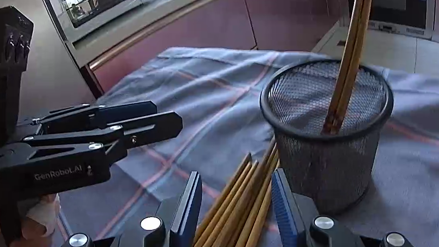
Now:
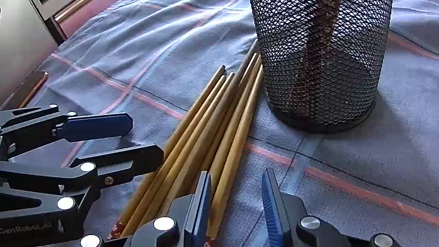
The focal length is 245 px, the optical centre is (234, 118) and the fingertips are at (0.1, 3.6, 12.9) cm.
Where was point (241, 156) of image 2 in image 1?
[261, 233]
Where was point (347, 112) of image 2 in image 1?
[345, 197]
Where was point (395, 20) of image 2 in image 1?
[395, 106]
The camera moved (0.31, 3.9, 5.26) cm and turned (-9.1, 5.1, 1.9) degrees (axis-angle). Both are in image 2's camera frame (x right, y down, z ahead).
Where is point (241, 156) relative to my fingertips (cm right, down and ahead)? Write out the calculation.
In image 1: (261, 233)
Lens distortion: too large to triangulate
Estimated depth ≈ 14.7 cm
Right of the camera = (x - centre x) · depth / focal length = (241 - 234) · 14.7 / 245 = 0.4 cm
Down from the camera = (y - centre y) · depth / focal length = (156 - 118) · 14.7 / 245 = 2.3 cm
From the fingertips = (right, down, depth) - fingertips = (0.4, 2.3, 14.7) - (0.1, 3.6, 12.9) = (0.3, -1.3, 1.8) cm
Would closing now pinch that exact spot? no
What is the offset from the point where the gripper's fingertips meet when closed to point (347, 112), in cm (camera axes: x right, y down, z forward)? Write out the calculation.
In image 1: (345, 197)
Lens distortion: too large to triangulate
Estimated depth ≈ 13.3 cm
Right of the camera ≈ 6.6 cm
Down from the camera ≈ -0.3 cm
From the fingertips = (right, down, depth) - fingertips = (6.6, -0.3, 13.3) - (0.1, 3.6, 12.9) = (6.5, -3.9, 0.4) cm
Would closing now pinch that exact spot? no
